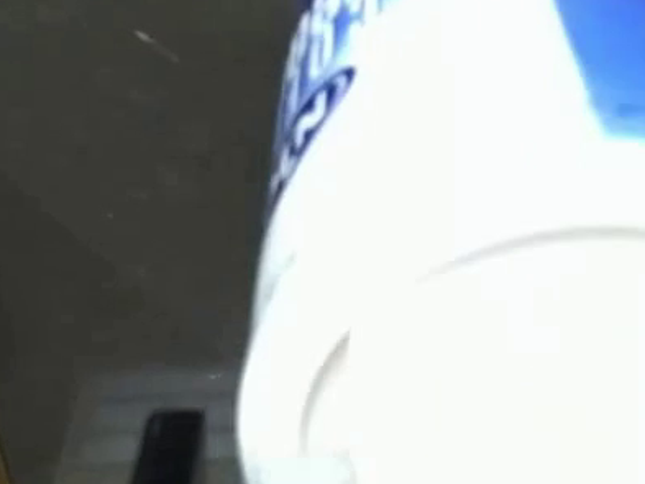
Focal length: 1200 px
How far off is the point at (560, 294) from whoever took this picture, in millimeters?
125
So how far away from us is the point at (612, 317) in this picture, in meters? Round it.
0.13
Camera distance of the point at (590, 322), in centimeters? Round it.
13
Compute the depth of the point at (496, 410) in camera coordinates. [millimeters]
128
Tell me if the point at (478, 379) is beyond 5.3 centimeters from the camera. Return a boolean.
True
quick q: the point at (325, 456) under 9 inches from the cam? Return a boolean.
True
